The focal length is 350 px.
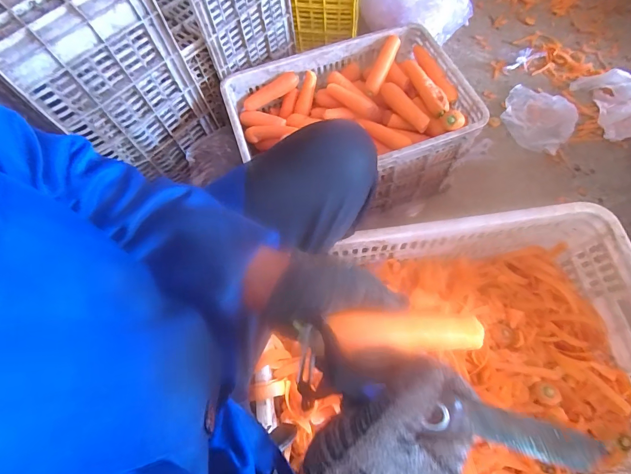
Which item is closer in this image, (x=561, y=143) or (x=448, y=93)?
(x=448, y=93)

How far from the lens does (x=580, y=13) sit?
4.049 feet

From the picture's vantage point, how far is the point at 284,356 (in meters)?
0.54

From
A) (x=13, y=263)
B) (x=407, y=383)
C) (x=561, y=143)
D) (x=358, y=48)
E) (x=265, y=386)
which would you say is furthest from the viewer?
(x=561, y=143)

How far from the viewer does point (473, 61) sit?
3.728ft

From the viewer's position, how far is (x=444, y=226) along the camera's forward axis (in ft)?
1.88

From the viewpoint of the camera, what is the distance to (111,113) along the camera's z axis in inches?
27.52

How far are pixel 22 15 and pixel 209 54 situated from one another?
0.31 m

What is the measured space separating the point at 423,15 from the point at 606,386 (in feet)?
3.36

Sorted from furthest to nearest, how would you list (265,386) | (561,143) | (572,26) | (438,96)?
1. (572,26)
2. (561,143)
3. (438,96)
4. (265,386)

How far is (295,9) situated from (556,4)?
102.9 cm

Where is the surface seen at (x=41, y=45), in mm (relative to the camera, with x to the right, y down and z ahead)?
(-440, -310, 569)

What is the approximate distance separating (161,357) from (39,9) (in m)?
0.70

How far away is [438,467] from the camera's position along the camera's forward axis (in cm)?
21.5

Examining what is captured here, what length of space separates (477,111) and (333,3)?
0.54m

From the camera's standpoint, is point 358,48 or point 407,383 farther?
point 358,48

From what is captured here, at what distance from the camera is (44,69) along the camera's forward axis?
22.80 inches

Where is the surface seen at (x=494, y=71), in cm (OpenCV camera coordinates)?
(59.7, -55.3, 111.2)

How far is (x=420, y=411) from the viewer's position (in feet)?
0.69

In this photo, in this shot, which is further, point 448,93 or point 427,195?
point 427,195

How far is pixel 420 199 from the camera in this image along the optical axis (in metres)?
0.92

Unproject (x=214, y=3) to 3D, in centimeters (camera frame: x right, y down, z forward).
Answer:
(-20.6, -48.2, 70.6)

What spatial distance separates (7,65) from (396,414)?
0.74m
